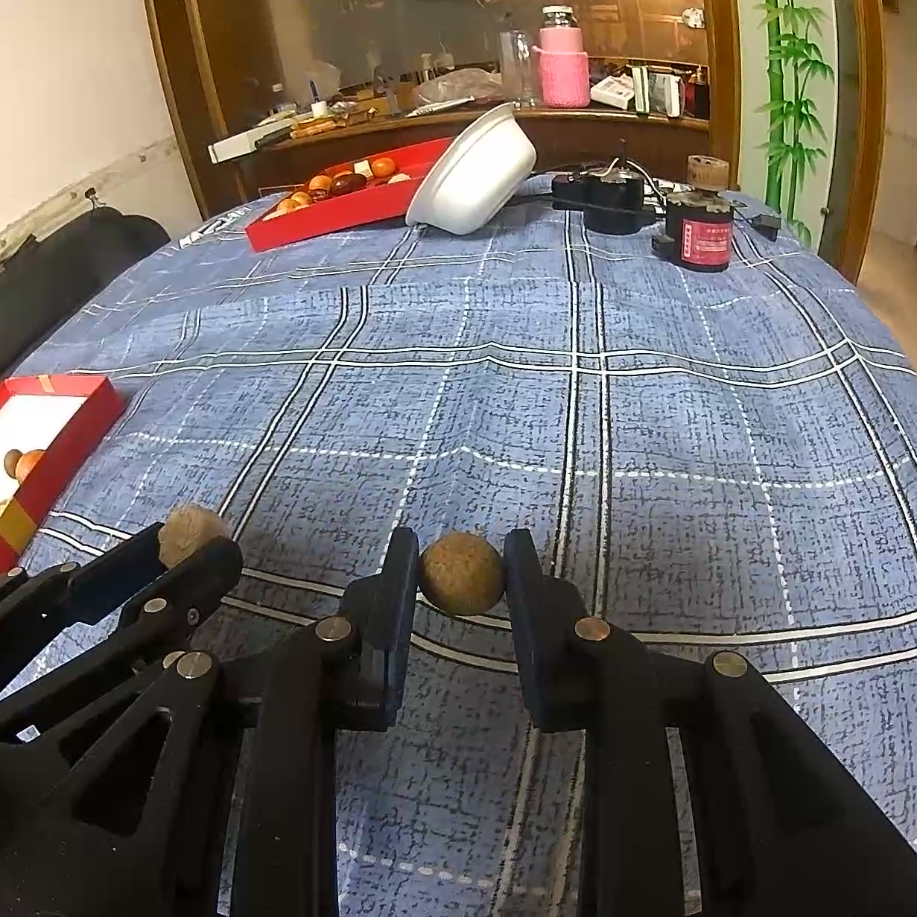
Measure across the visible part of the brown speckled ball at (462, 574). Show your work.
Physical size: about 2.0 cm
Opposite edges: (461, 532), (464, 614)
Size in pixels = sqrt((464 - 461)^2 + (614 - 532)^2) = 82 px
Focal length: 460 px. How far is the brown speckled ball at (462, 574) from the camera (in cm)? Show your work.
Distance from the camera = focal length * physical size / size in pixels = 460 * 2.0 / 82 = 11.2 cm
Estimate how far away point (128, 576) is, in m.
0.121
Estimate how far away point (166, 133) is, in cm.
113.4
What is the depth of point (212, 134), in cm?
108.2
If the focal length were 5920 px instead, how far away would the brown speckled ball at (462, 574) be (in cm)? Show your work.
Distance from the camera = focal length * physical size / size in pixels = 5920 * 2.0 / 82 = 144.4 cm
